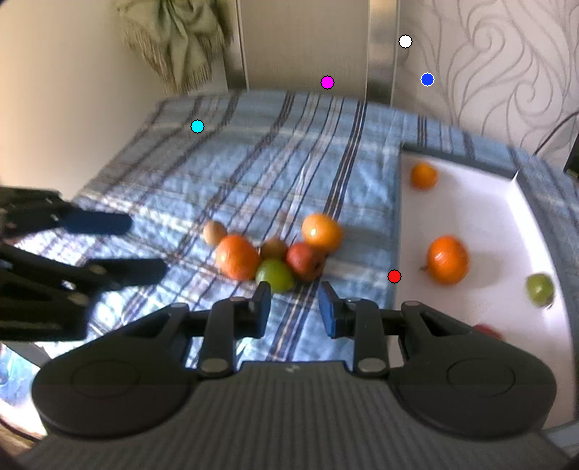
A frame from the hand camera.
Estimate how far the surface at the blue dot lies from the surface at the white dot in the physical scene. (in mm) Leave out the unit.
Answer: 99
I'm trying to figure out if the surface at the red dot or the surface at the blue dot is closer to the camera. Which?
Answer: surface at the red dot
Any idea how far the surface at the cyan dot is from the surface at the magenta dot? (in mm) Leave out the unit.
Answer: 291
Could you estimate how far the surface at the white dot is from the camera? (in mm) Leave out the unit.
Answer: 437
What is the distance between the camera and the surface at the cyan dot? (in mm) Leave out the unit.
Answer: 459
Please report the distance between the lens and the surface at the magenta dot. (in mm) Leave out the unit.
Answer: 527
